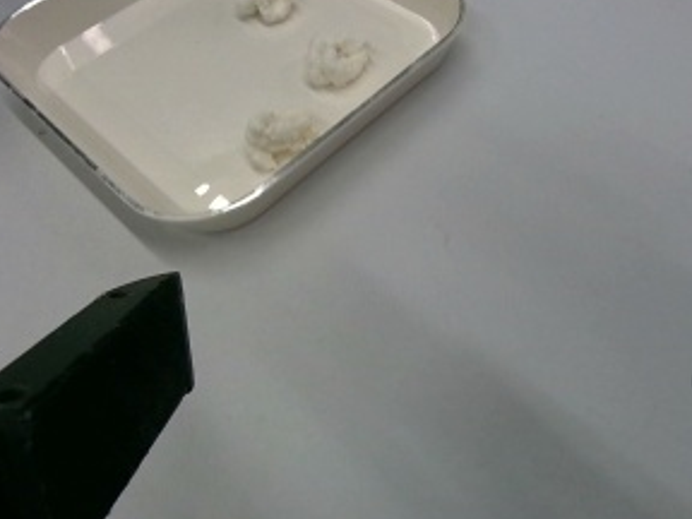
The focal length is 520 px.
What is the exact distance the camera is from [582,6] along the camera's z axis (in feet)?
0.709

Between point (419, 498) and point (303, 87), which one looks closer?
point (419, 498)

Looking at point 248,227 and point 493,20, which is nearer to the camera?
point 248,227

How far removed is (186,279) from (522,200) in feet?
0.371

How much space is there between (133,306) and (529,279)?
0.383ft

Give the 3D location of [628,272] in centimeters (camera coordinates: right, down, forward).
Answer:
(8.7, 0.4, 15.3)

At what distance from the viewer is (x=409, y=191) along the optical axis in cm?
17.9

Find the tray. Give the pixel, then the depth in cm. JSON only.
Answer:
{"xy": [222, 215], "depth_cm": 16.1}

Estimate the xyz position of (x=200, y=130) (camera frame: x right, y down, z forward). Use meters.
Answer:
(-0.054, -0.048, 0.201)

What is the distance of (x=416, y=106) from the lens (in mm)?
198

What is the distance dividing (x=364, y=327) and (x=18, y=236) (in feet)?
0.412

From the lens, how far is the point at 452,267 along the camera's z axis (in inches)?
6.37

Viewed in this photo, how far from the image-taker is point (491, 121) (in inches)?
7.49

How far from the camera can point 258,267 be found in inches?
6.73

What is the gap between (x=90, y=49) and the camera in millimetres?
235

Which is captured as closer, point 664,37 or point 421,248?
point 421,248

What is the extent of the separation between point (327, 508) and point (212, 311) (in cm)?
6.7

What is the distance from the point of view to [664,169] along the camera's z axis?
0.559 feet
